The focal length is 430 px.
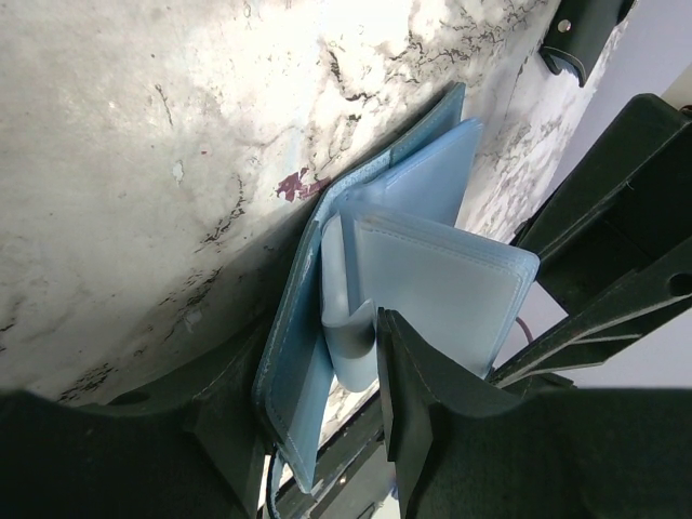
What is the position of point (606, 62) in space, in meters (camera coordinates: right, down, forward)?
(0.315, -0.249, 0.514)

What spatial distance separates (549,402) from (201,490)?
0.058 m

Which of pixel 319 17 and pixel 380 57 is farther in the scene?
pixel 380 57

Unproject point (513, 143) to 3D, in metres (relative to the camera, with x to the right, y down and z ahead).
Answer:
(0.125, -0.093, 0.323)

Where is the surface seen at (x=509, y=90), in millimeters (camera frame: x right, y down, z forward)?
(95, -104, 250)

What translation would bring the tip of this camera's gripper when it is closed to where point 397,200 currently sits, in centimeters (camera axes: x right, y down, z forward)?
(2.4, -4.3, 0.9)

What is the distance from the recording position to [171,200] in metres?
0.092

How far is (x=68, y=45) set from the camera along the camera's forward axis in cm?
6.3

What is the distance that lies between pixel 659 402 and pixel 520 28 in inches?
9.19

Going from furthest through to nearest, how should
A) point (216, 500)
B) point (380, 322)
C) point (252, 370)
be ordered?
point (380, 322) → point (252, 370) → point (216, 500)

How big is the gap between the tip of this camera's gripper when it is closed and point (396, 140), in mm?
73

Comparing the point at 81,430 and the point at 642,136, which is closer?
the point at 81,430

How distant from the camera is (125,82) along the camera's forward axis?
0.072 metres

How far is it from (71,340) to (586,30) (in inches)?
11.86

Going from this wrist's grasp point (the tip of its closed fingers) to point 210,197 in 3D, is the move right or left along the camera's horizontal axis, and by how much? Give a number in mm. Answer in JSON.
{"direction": "left", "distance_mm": 26}

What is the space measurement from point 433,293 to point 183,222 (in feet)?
0.269

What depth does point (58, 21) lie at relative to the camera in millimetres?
61

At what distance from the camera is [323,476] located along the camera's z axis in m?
0.345

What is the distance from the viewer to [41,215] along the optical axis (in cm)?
7.1

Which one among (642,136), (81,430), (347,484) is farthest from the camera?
(347,484)

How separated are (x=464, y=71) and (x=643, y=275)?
4.37 inches

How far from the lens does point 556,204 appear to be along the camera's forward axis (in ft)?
0.585

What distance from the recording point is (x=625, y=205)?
186 mm

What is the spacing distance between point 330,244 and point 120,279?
2.59 inches

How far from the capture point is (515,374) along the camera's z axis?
0.548 feet

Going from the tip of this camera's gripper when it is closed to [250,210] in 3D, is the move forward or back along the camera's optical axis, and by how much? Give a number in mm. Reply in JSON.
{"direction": "back", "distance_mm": 35}

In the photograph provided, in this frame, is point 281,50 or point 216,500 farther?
point 281,50
